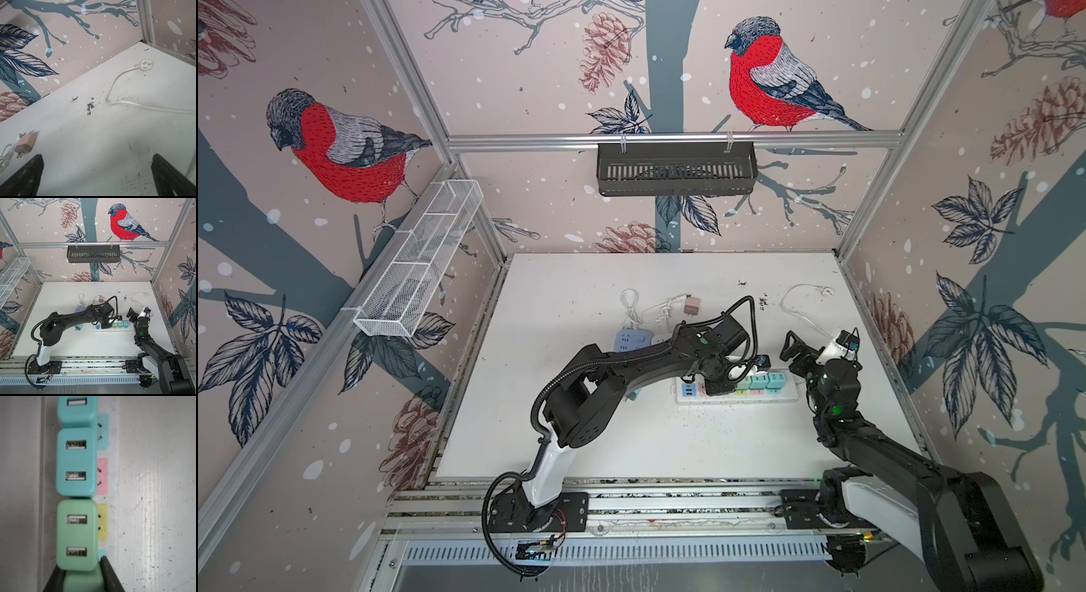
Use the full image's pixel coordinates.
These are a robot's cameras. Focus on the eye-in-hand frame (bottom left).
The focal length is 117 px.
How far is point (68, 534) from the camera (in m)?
0.070
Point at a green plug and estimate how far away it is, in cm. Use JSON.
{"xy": [83, 585], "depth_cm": 6.8}
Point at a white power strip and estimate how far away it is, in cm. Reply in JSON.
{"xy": [112, 500], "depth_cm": 11.5}
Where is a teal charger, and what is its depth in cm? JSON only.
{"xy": [75, 463], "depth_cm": 7.2}
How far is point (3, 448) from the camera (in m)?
0.157
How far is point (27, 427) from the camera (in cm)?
15.5
